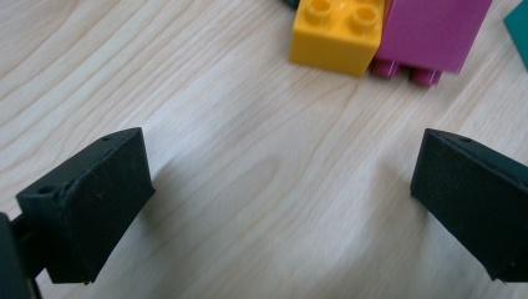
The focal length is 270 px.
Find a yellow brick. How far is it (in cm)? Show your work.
Pixel: (336, 39)
Opposite edges: (292, 29), (380, 39)
Span in the image = √((380 − 292)² + (39 − 29)²) = 89 px
Real span ≈ 3.2 cm
Depth = focal length × real span ÷ span in the image = 270 × 3.2 ÷ 89 = 9.7 cm
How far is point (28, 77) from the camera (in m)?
0.11
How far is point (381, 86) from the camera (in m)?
0.11
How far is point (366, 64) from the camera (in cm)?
10.5
